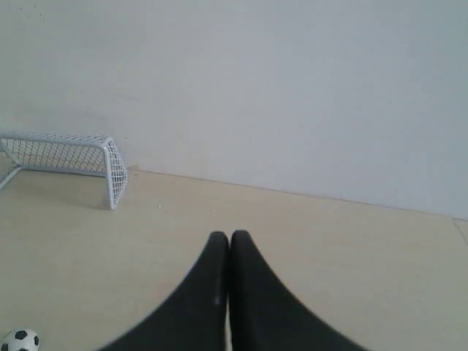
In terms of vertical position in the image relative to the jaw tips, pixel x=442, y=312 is further down.
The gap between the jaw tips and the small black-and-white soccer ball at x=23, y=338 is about 35 centimetres.
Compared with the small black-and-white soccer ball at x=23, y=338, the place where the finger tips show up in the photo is higher.
